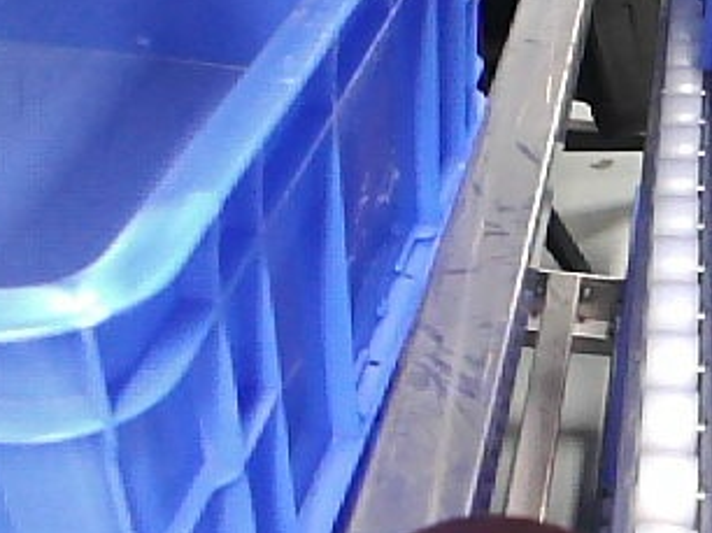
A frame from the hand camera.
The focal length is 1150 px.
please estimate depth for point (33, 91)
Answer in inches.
24.7 in
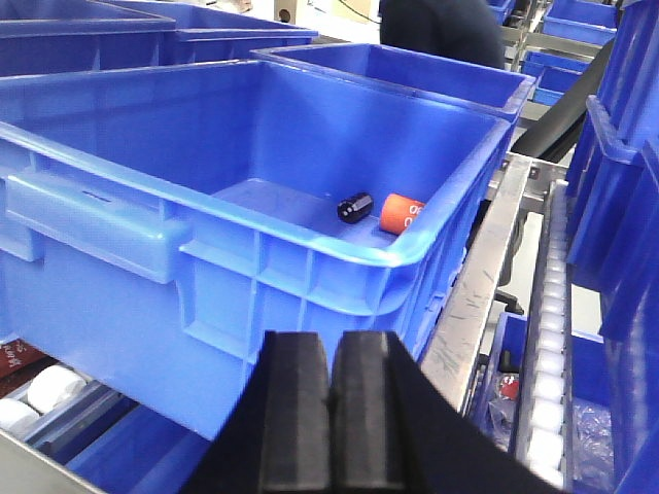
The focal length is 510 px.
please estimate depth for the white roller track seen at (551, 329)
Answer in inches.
20.5 in
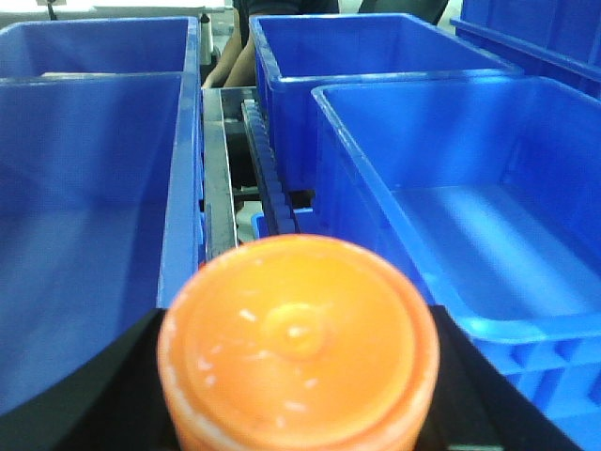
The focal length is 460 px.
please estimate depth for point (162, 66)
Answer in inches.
34.8 in
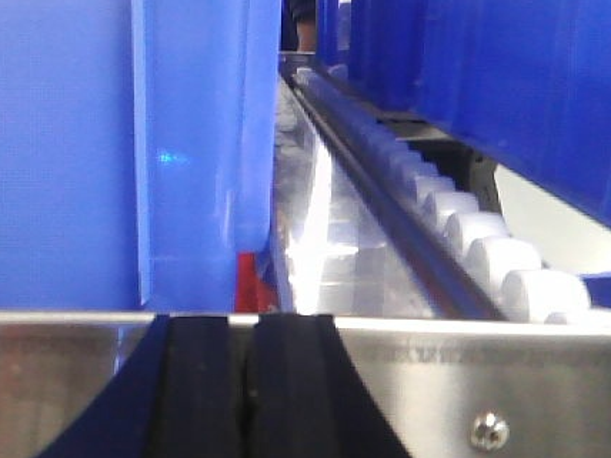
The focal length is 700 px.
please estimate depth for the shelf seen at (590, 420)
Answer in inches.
7.7 in
